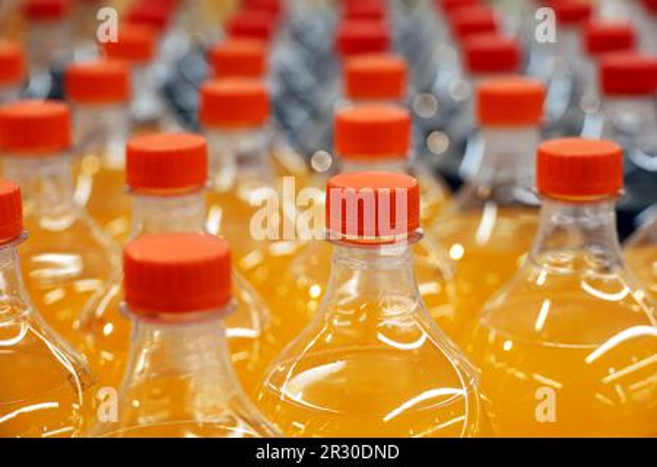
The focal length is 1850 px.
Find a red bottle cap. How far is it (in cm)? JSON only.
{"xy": [177, 273], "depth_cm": 51.6}
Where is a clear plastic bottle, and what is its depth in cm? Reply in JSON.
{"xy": [371, 333], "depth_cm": 60.9}
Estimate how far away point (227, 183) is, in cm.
80.4
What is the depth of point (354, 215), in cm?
56.2
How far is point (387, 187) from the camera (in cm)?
56.9
